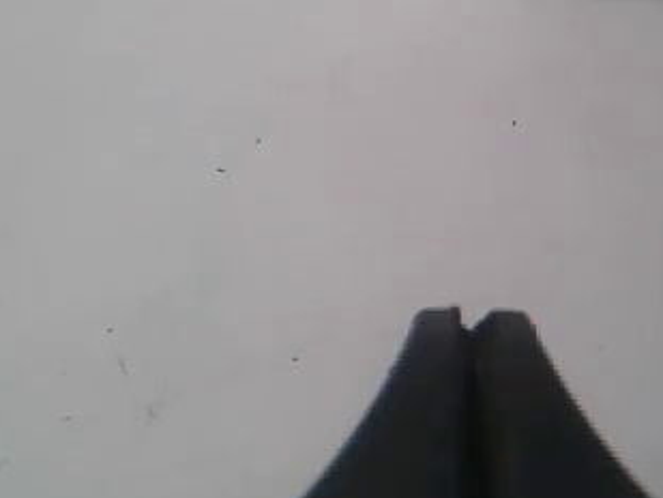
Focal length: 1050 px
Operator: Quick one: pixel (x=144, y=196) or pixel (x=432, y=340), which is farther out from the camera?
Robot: Pixel (x=144, y=196)
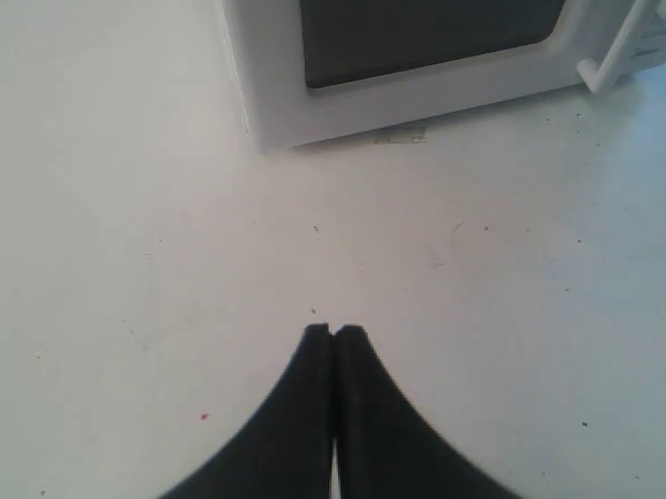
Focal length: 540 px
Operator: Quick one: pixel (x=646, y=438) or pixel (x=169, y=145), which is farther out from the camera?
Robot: Pixel (x=169, y=145)
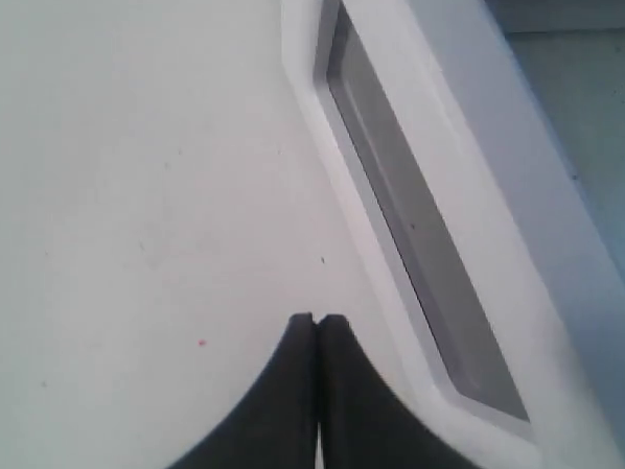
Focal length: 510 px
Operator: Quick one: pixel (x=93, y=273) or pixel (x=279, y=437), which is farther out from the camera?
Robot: Pixel (x=93, y=273)
